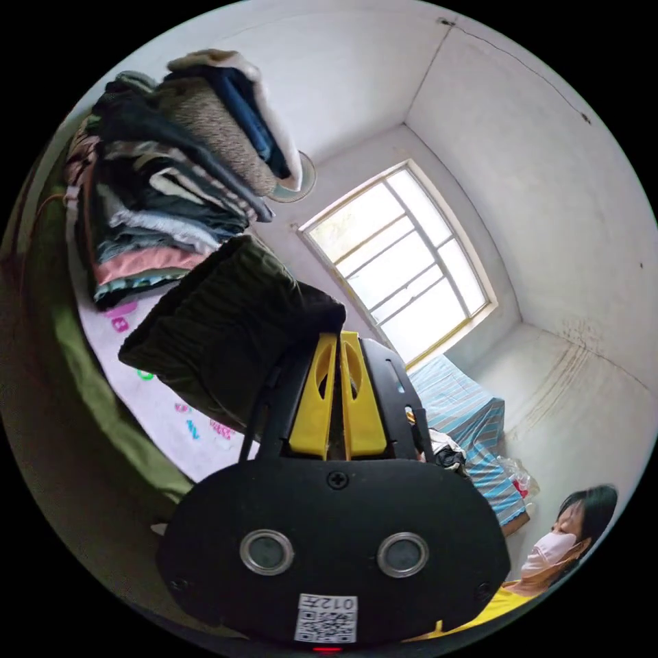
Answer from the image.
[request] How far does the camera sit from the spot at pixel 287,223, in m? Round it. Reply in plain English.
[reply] The depth of the spot at pixel 287,223 is 2.4 m.
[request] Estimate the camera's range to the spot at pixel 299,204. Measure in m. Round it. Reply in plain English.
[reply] The camera is separated from the spot at pixel 299,204 by 2.3 m.
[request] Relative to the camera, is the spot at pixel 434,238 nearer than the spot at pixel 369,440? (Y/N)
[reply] N
